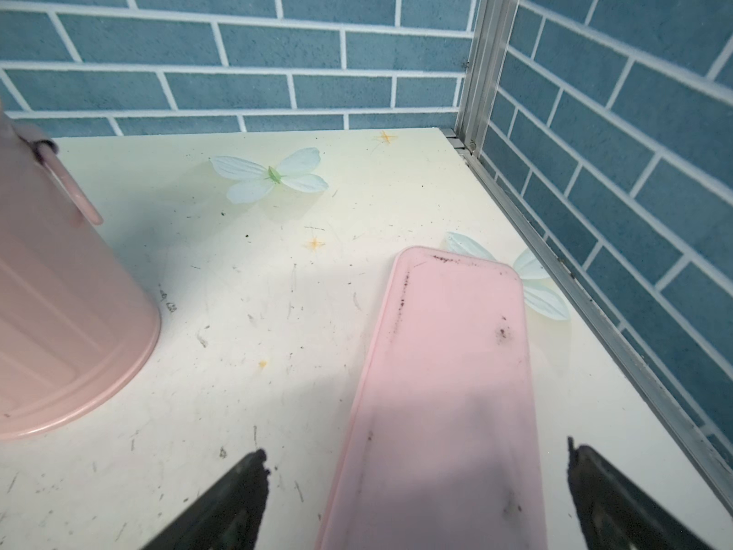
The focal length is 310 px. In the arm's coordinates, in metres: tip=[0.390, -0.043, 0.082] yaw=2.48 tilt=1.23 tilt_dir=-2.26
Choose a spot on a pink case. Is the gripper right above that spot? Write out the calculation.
Pink case: at (438, 472)
Spot straight below the gripper: (402, 495)
Gap right in the image ≈ 0.015 m
Gap up in the image ≈ 0.009 m
Image right, in the arm's axes = (cos(yaw), sin(yaw)) = (cos(2.48), sin(2.48)) = (-0.789, 0.614)
Image up, in the arm's axes = (-sin(yaw), cos(yaw)) = (-0.614, -0.789)
Move = gap right × image right + gap up × image up = 0.015 × (-0.789, 0.614) + 0.009 × (-0.614, -0.789) = (-0.017, 0.002) m
Goal = tip + move = (0.390, -0.043) + (-0.017, 0.002) = (0.373, -0.041) m
Distance to move = √((-0.017)² + 0.002²) = 0.017 m
Lined up (within 0.02 m)? 0.017 < 0.02, so yes
